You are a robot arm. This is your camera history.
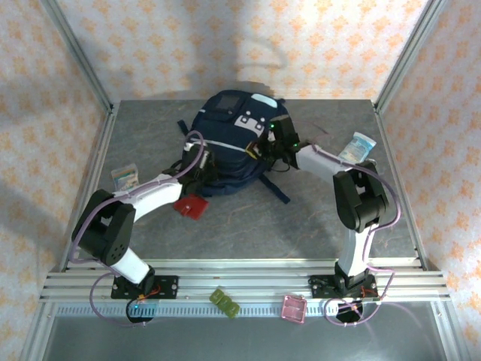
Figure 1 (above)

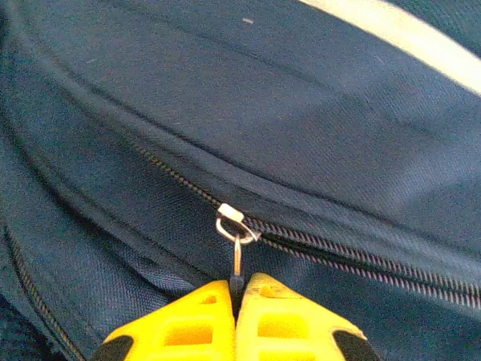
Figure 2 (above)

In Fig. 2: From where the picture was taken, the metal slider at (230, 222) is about 0.092 metres away.
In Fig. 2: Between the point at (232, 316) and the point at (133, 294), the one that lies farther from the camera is the point at (133, 294).
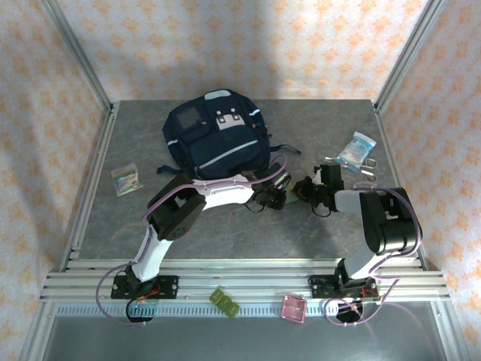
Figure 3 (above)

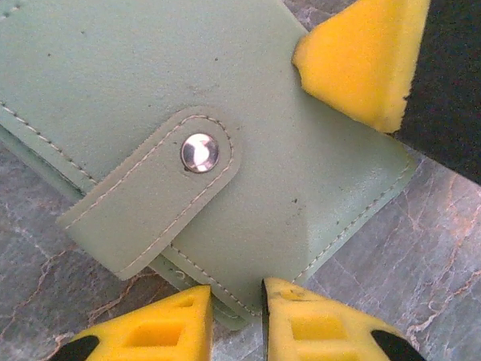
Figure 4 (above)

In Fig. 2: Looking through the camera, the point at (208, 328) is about 0.069 metres away.
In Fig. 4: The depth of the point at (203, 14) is 0.080 metres.
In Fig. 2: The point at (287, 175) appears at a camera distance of 0.091 metres.
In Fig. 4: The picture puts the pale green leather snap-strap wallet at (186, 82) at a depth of 0.081 metres.
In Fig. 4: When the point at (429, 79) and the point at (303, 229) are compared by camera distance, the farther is the point at (303, 229).
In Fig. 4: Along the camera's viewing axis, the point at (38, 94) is 0.071 metres out.
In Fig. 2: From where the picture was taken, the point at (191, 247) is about 0.099 metres away.
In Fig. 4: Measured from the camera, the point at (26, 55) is 0.070 metres away.
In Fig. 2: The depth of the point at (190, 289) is 0.099 metres.
